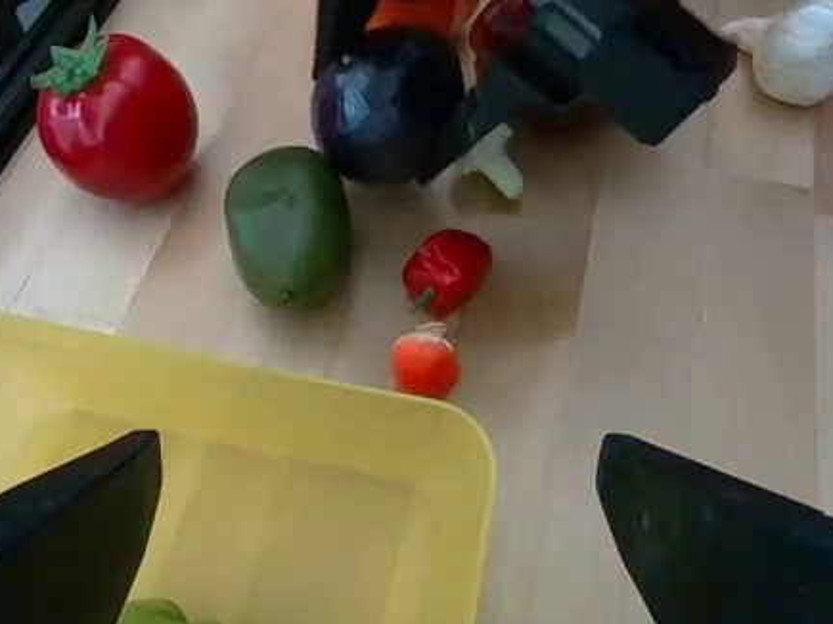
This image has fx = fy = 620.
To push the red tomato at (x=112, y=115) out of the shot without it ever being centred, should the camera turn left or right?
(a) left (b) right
b
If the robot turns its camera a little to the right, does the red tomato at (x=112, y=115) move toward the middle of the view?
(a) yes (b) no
b
